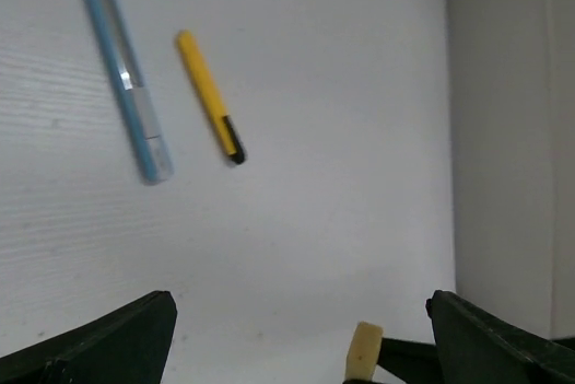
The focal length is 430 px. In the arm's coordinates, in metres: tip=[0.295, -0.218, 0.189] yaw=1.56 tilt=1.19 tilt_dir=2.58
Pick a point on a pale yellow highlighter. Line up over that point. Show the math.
Pale yellow highlighter: pixel (198, 70)
Spot straight below the gripper: (78, 284)
Gap right in the picture ≈ 0.077 m
Gap up in the picture ≈ 0.155 m
Picture right, in the arm's axes = (cos(yaw), sin(yaw)) = (cos(1.56), sin(1.56)) = (0.011, 1.000)
Picture up, in the arm's axes = (-sin(yaw), cos(yaw)) = (-1.000, 0.011)
Move = gap right × picture right + gap up × picture up = 0.077 × (0.011, 1.000) + 0.155 × (-1.000, 0.011) = (-0.154, 0.079) m
Target = tip + move = (0.295, -0.218) + (-0.154, 0.079) = (0.141, -0.139) m
Distance to move = √((-0.154)² + 0.079²) = 0.173 m
Lined up before moving (within 0.02 m)? 0.173 ≥ 0.02, so no
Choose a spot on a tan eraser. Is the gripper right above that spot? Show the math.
Tan eraser: pixel (363, 355)
Spot straight below the gripper: (78, 284)
Gap right in the picture ≈ 0.058 m
Gap up in the picture ≈ -0.031 m
Picture right, in the arm's axes = (cos(yaw), sin(yaw)) = (cos(1.56), sin(1.56)) = (0.011, 1.000)
Picture up, in the arm's axes = (-sin(yaw), cos(yaw)) = (-1.000, 0.011)
Move = gap right × picture right + gap up × picture up = 0.058 × (0.011, 1.000) + (-0.031) × (-1.000, 0.011) = (0.032, 0.058) m
Target = tip + move = (0.295, -0.218) + (0.032, 0.058) = (0.327, -0.160) m
Distance to move = √(0.032² + 0.058²) = 0.066 m
Lined up (within 0.02 m)? 0.066 ≥ 0.02, so no
